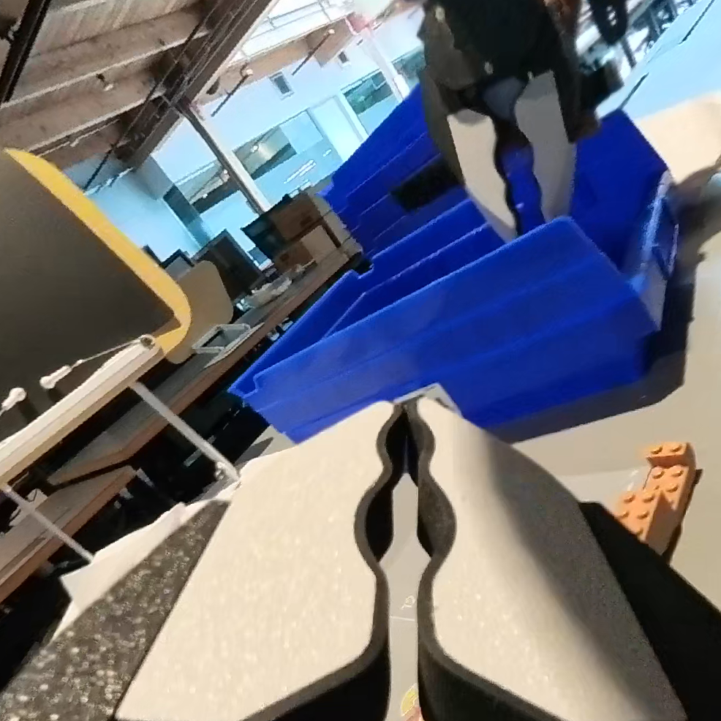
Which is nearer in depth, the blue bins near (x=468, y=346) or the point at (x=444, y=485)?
Closer: the point at (x=444, y=485)
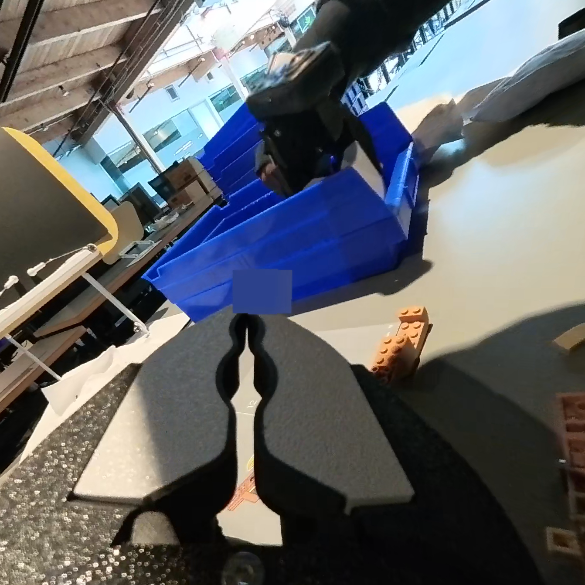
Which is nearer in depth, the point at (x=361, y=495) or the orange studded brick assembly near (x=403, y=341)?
Closer: the point at (x=361, y=495)
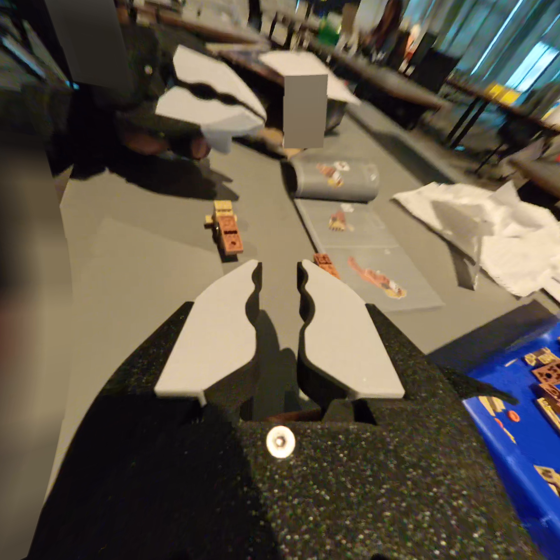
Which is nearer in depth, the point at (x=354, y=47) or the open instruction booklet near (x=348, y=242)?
Closer: the open instruction booklet near (x=348, y=242)
